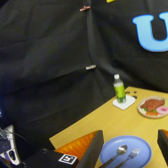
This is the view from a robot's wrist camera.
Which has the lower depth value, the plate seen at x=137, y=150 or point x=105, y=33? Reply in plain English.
The plate seen at x=137, y=150, it seems.
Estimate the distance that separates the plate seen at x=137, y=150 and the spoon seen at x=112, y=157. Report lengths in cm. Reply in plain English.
Roughly 9.9 centimetres.
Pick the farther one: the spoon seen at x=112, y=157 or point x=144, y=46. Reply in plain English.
Point x=144, y=46 lies farther out.
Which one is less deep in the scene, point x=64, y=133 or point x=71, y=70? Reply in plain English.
Point x=64, y=133 sits closer.
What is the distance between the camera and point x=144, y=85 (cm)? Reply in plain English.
About 79.8 centimetres.
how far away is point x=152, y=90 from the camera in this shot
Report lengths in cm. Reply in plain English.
Close to 74.7 centimetres.
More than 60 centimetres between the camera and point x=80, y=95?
yes
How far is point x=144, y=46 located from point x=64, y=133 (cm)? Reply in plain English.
Straight line: 81.6 centimetres.
